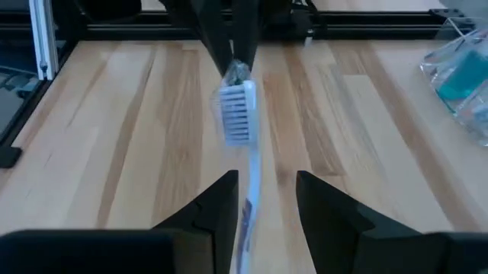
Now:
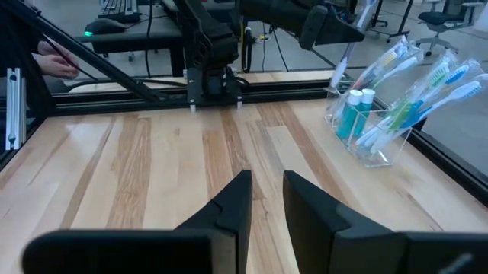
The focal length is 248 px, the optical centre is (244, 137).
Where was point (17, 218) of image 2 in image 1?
[60, 168]
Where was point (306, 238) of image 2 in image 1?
on the gripper
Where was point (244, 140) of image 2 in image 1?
[315, 90]
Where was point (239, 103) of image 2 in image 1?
[309, 38]
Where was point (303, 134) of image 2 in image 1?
[392, 88]
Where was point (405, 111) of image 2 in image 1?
out of view
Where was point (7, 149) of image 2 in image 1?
[40, 79]
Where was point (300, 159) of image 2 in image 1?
[387, 122]
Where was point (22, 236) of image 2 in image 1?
[66, 194]
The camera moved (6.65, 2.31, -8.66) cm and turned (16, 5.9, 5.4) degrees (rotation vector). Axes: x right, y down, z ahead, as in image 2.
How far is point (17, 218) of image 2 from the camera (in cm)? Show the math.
Match in image 1: (60, 168)
Lens distortion: small
Corrected for the turn = (60, 168) rotated by (-16, -5.9, -5.4) degrees = (4, 272)
Disparity in y = 272 − 218 = 54 px
Pixels from centre = 272 − 137 = 135 px
Depth = (focal length × move down − pixels from centre × move ahead) ÷ disparity = (248 × 2.31 − 135 × (-8.66)) ÷ 54 = (572.88 − (-1169.1)) ÷ 54 = 1741.98 ÷ 54 = 32.3 cm
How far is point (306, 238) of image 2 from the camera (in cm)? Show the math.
Match in image 1: it moves with the camera, so can't triangulate
Estimated depth ≈ 7.6 cm
